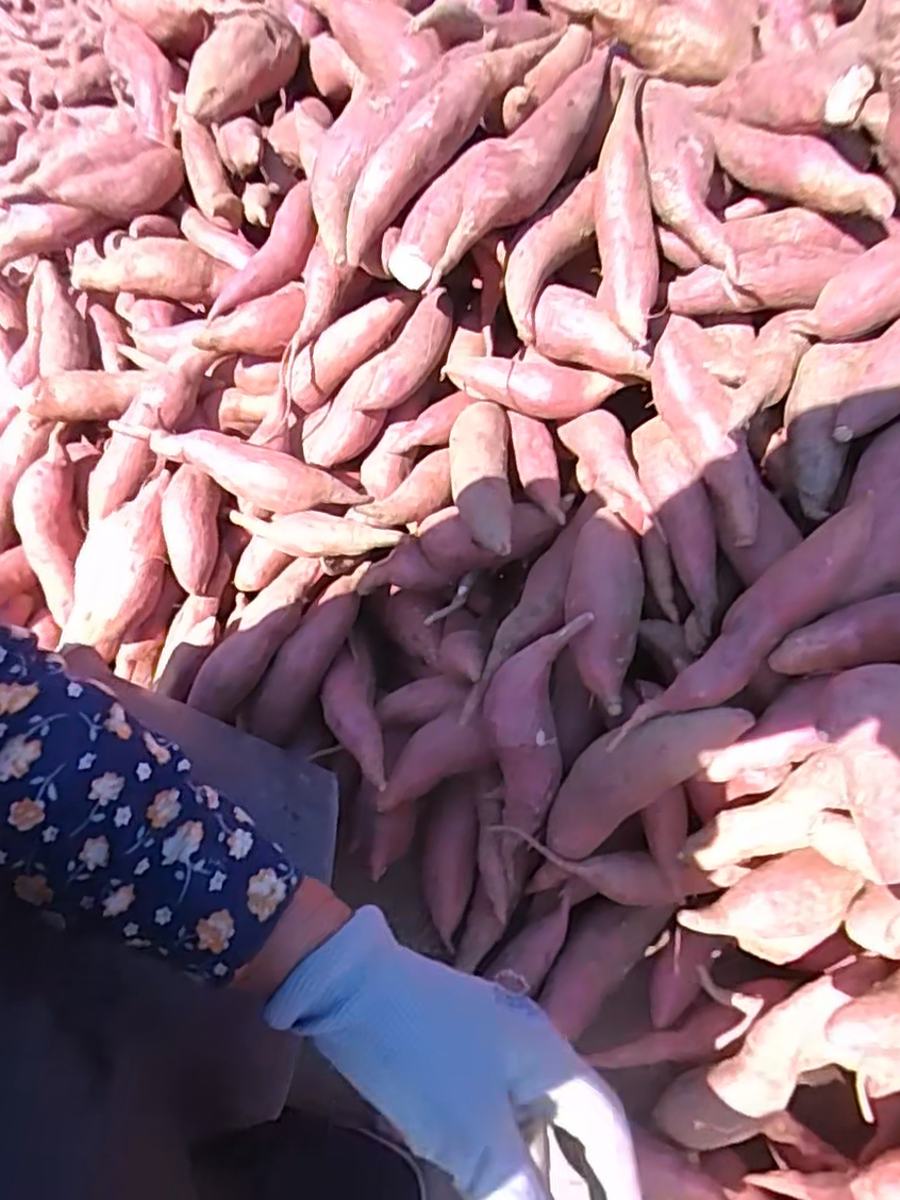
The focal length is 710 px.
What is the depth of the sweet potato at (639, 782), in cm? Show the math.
Edges: (551, 850), (738, 708)
Actual span ≈ 14.6 cm
Span in the image = sqrt((738 - 551)^2 + (850 - 708)^2) = 235 px
Depth = focal length * actual span / span in the image = 710 * 14.6 / 235 = 44.1 cm
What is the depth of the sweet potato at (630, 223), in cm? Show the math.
Edges: (625, 74), (642, 347)
Actual span ≈ 18.3 cm
Span in the image = sqrt((642 - 625)^2 + (347 - 74)^2) = 274 px
Depth = focal length * actual span / span in the image = 710 * 18.3 / 274 = 47.4 cm
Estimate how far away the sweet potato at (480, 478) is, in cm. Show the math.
Edges: (483, 401), (491, 553)
Actual span ≈ 11.1 cm
Span in the image = sqrt((491 - 483)^2 + (553 - 401)^2) = 152 px
Depth = focal length * actual span / span in the image = 710 * 11.1 / 152 = 51.8 cm
